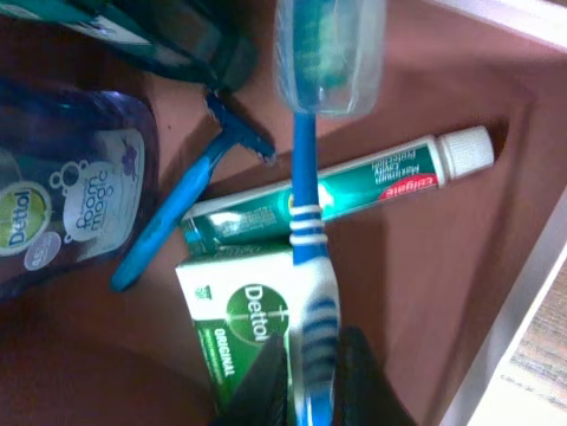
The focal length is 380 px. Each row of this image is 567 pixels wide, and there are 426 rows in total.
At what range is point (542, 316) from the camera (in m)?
0.172

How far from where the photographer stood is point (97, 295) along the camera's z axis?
0.215 metres

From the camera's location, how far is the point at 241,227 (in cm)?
17.8

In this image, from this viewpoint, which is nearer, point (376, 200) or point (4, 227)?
point (4, 227)

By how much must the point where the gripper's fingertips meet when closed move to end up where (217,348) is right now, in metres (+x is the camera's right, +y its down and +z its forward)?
(-0.032, 0.024, 0.072)

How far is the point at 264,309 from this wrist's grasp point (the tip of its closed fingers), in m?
0.066

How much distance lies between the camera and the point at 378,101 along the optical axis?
171 mm

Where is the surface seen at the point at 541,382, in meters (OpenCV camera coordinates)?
(0.123, 0.081, 0.176)

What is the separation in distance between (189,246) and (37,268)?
0.067 metres

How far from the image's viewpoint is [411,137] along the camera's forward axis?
0.558ft

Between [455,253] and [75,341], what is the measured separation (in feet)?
0.670

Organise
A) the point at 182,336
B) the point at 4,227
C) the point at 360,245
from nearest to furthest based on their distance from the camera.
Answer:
the point at 4,227 → the point at 360,245 → the point at 182,336

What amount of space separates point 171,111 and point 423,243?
0.139m

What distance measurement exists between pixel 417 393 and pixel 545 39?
0.545 feet

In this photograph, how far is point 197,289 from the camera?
0.164 m

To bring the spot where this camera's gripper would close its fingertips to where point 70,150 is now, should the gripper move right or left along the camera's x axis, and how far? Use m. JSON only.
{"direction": "left", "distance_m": 0.077}

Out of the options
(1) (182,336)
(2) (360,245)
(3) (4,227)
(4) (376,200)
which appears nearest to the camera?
(3) (4,227)

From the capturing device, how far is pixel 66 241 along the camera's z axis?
145mm

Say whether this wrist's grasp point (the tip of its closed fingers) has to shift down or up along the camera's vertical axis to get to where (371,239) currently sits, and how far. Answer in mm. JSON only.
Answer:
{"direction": "up", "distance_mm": 22}

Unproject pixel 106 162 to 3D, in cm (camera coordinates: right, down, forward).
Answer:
(-6.9, -2.0, 15.3)

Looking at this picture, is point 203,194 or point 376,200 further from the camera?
point 203,194

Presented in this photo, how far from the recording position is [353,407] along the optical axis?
6.0cm

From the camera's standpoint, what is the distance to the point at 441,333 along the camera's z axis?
182mm

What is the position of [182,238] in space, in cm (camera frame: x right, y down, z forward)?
(-5.3, 1.3, 20.4)

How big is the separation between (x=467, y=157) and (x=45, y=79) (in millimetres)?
177

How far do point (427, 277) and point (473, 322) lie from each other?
0.031 metres
